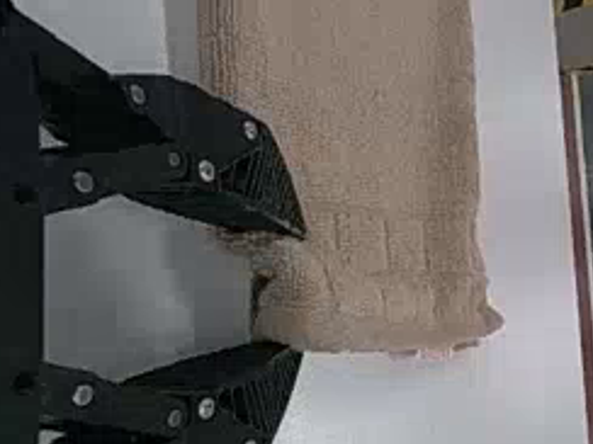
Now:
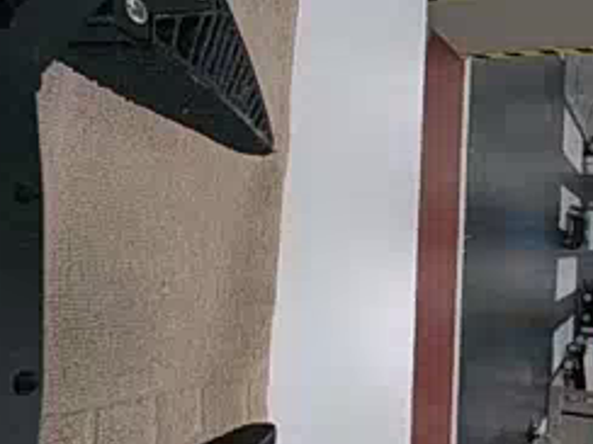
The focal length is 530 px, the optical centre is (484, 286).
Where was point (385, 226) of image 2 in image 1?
[536, 277]
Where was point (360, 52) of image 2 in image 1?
[487, 75]
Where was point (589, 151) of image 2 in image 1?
out of view
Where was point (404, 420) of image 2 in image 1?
out of view
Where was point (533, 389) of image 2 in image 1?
out of view
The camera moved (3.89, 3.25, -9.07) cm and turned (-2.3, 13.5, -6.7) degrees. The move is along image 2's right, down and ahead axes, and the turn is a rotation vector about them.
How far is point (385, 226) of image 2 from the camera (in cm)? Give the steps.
In image 1: (536, 277)
Lens distortion: small
With the camera's turn undone = (536, 277) rotated by (2.3, -13.5, 6.7) degrees = (413, 254)
Parallax in x = 413 - 385 = 28 px
Pixels from centre = 413 - 484 = -71 px
Depth = (focal length · move right - pixels from centre · move ahead) / parallax = (530 · 3.89 - (-71) · (-9.07)) / 28 = (2061.7 - 643.97) / 28 = 1417.73 / 28 = 50.6 cm
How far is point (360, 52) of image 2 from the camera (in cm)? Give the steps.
In image 1: (487, 75)
Lens distortion: small
With the camera's turn undone = (487, 75) rotated by (2.3, -13.5, 6.7) degrees = (386, 39)
Parallax in x = 386 - 360 = 26 px
Pixels from centre = 386 - 484 = -98 px
Depth = (focal length · move right - pixels from centre · move ahead) / parallax = (530 · 3.89 - (-98) · (-9.07)) / 26 = (2061.7 - 888.86) / 26 = 1172.84 / 26 = 45.1 cm
